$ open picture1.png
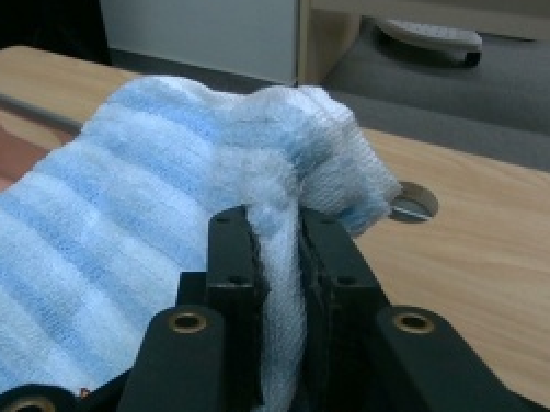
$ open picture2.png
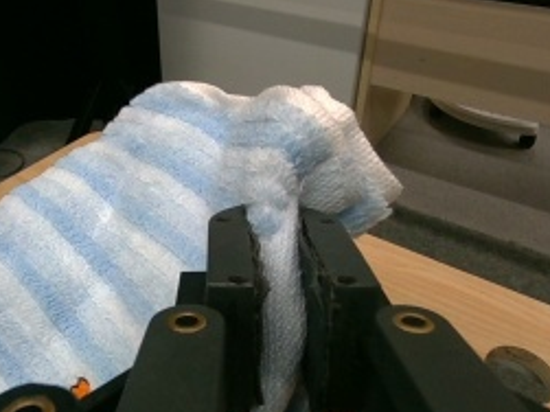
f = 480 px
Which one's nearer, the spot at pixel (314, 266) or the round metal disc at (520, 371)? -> The spot at pixel (314, 266).
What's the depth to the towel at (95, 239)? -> Approximately 12.5cm.
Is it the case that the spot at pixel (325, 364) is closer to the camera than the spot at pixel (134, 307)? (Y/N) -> Y.
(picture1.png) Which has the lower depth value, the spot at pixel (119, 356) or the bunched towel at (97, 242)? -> The spot at pixel (119, 356).
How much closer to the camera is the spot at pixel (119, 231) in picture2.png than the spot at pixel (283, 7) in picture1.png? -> 127.0cm.
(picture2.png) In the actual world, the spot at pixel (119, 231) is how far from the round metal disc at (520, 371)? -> Approximately 35.1cm.
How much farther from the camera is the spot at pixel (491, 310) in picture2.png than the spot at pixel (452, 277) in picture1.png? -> 8.6cm.
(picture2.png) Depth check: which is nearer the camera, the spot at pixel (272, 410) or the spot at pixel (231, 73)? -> The spot at pixel (272, 410).
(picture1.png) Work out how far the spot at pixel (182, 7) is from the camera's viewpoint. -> Approximately 151.0cm.
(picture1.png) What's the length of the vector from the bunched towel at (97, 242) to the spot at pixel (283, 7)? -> Approximately 140.0cm.
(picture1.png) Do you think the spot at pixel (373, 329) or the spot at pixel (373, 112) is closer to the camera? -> The spot at pixel (373, 329).
